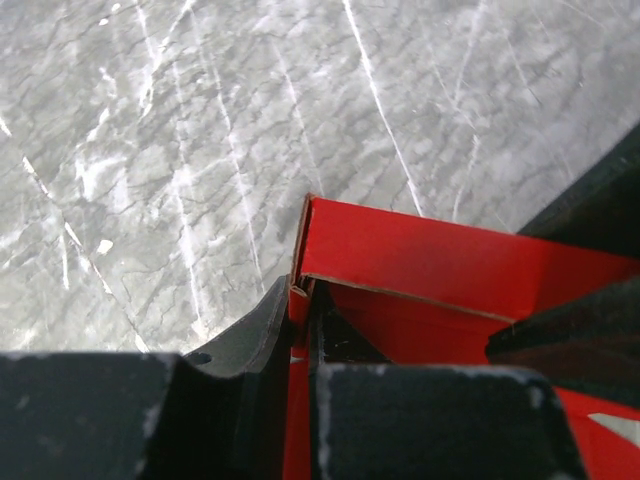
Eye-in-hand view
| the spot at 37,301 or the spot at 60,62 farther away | spot at 60,62 |
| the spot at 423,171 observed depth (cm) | 18.1 |
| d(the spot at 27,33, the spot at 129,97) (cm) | 6.8 |
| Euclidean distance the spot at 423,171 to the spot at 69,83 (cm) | 17.8 |
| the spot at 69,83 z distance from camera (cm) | 19.2 |
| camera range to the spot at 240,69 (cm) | 19.4 |
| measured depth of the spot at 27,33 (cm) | 19.9 |
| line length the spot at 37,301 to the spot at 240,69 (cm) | 14.1 |
